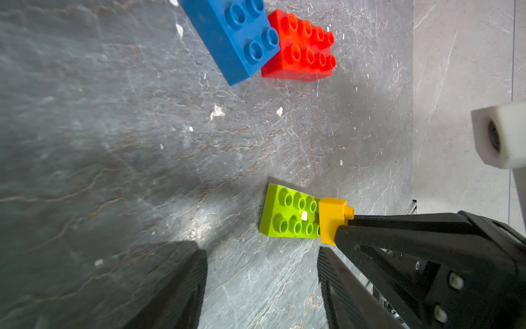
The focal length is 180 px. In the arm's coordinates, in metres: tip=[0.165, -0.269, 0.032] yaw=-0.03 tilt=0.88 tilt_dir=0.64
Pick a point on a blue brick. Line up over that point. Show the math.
Blue brick: at (236, 37)
Spot straight below the gripper: (236, 247)
Offset right in the image ≈ -0.016 m
Offset up in the image ≈ 0.104 m
Image right, in the arm's axes = (cos(yaw), sin(yaw)) = (cos(-0.03), sin(-0.03)) = (1.000, -0.030)
Image up, in the arm's axes = (-sin(yaw), cos(yaw)) = (0.030, 1.000)
Move = offset right × image right + offset up × image up = -0.016 × (1.000, -0.030) + 0.104 × (0.030, 1.000) = (-0.013, 0.104) m
Target = tip + move = (0.165, -0.269) + (-0.013, 0.104) = (0.152, -0.165) m
Length of the move = √((-0.013)² + 0.104²) = 0.105 m
Lined up before moving (within 0.02 m)? 0.105 ≥ 0.02, so no
